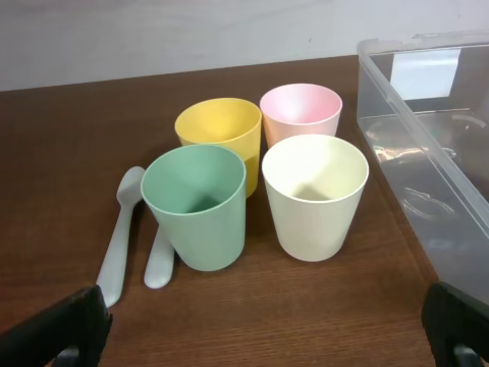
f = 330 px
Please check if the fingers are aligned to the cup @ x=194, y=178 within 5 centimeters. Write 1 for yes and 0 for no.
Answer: 0
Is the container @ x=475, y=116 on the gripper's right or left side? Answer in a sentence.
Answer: To line up with the container, the gripper must shift right.
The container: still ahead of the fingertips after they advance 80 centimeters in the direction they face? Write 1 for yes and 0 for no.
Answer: 0
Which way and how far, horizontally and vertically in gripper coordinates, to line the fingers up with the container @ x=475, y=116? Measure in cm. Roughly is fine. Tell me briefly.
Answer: Move the gripper 27 centimeters right and 4 centimeters down.
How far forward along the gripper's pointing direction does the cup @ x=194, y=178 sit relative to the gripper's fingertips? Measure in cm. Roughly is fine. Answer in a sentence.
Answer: Looking down the gripper's axis, the fingertips are behind the cup @ x=194, y=178 by 18 centimeters.
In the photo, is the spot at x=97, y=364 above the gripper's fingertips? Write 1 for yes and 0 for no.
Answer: 0.
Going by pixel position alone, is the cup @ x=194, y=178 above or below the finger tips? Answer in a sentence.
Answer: In the photo, the cup @ x=194, y=178 is above the finger tips.
